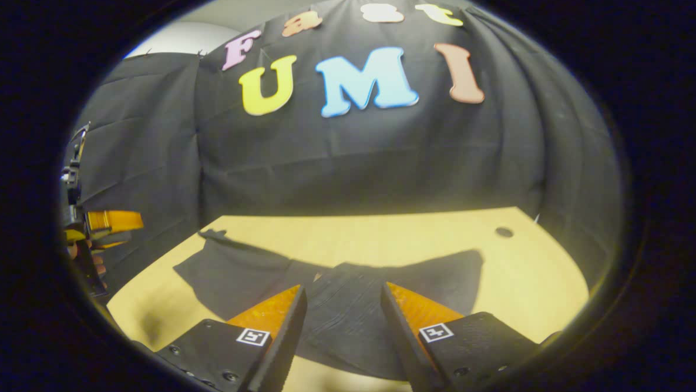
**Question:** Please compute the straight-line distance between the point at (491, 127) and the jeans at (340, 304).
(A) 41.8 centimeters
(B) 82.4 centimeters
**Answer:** (B)

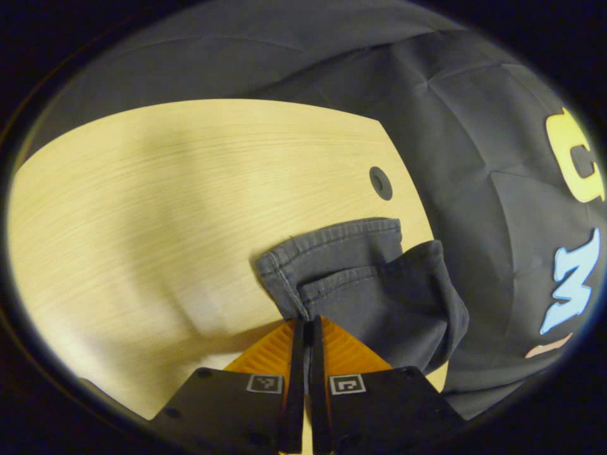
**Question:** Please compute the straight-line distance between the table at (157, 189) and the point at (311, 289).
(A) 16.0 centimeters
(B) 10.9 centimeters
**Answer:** (A)

